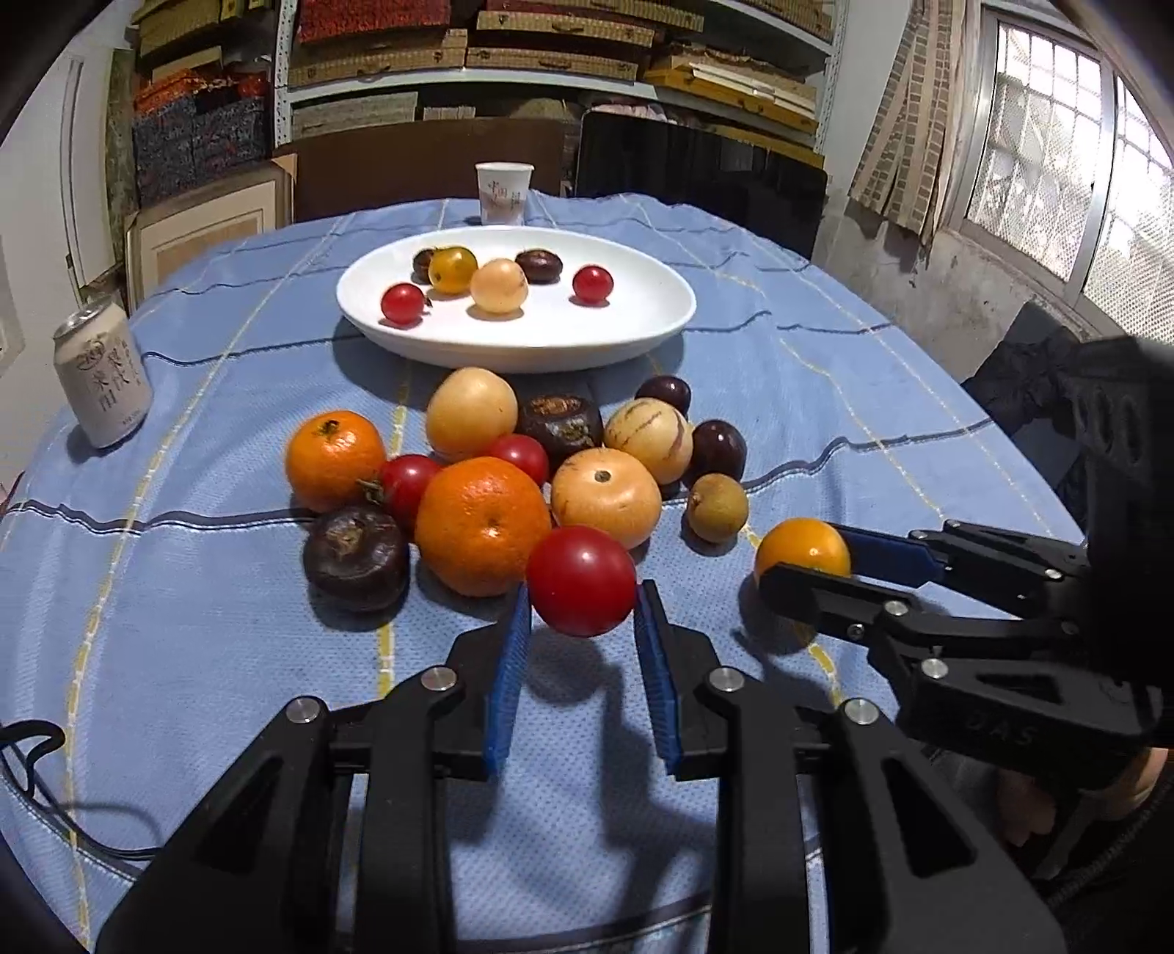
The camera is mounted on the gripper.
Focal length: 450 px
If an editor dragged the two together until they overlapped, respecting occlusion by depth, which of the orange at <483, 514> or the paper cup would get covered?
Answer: The paper cup.
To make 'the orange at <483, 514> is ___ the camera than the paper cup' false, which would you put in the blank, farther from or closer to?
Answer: Farther from.
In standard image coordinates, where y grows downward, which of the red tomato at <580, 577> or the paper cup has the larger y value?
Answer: The red tomato.
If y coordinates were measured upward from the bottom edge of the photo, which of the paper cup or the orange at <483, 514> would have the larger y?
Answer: The paper cup.
